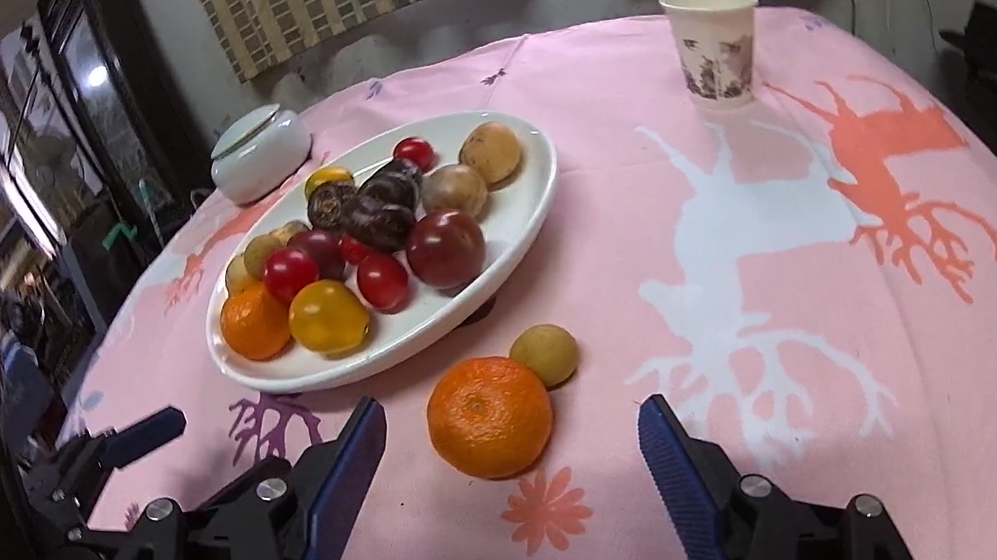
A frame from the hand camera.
In a horizontally flipped copy of this photo, which side of the paper cup would the white jar be on: right or left? Answer: Right
Flicking between left and right images of a stereo camera here, which would appear to jump less: the small tan fruit near (545, 348) or the white jar? Answer: The white jar
Loading items starting from the right side of the image, is the paper cup loaded after or before the orange near (487, 407)? Answer: Before
Would the lens need a longer focus distance for the orange near (487, 407) than for the white jar? Answer: No
Would pulling the white jar to the right bring it closer to the centre of the photo? Answer: Yes
